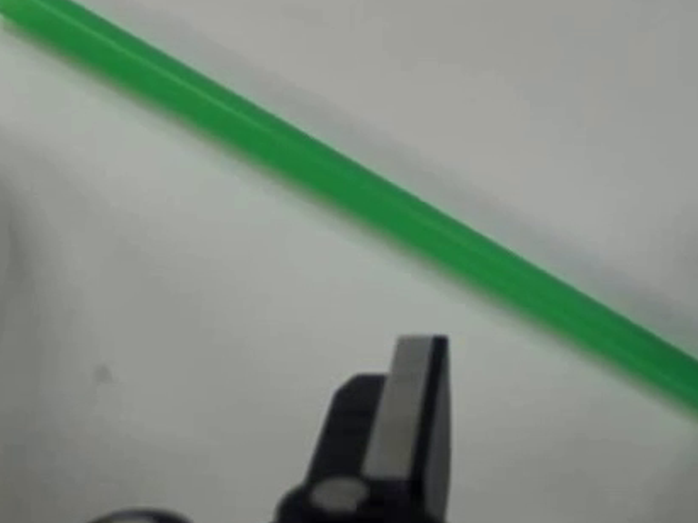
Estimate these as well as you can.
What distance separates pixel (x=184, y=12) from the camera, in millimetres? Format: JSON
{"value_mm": 205}
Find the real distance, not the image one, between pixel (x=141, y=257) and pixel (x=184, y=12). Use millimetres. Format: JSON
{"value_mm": 43}
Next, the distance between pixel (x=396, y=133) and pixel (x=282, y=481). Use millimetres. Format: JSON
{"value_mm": 66}
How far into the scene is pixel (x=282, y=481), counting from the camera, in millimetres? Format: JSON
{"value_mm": 215}
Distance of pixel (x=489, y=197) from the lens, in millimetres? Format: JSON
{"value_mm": 205}
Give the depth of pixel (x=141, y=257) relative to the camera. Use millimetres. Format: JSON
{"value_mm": 211}
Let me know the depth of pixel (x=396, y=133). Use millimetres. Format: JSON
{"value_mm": 205}
